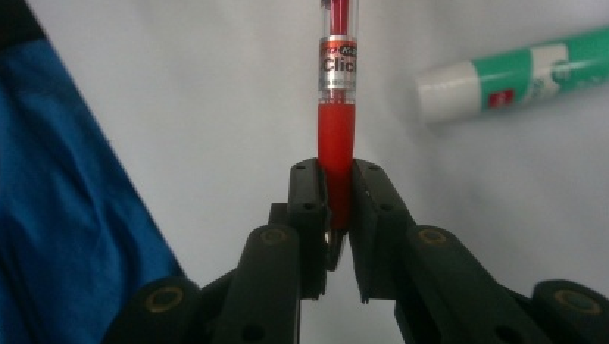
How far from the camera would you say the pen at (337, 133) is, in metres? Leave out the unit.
0.085

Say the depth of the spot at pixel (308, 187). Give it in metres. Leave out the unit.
0.082

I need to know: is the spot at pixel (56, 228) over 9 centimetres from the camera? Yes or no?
Yes.

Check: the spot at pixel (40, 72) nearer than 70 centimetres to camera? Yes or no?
Yes.

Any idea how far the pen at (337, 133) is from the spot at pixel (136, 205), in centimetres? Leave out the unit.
19.6

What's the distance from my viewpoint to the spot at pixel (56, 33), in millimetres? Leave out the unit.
226

